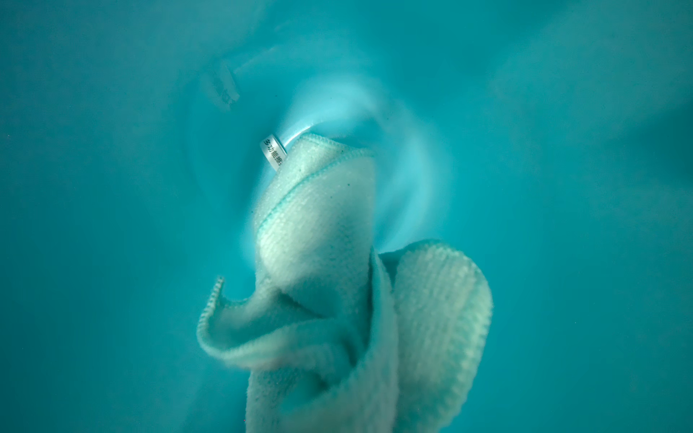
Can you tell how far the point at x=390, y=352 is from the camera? Its depth is about 0.068 metres.
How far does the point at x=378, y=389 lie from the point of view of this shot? Approximately 0.066 metres.
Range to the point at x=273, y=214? Maybe 0.078 metres.
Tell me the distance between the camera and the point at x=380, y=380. 0.066 metres.
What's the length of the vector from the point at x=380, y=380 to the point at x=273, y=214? roughly 0.055 metres
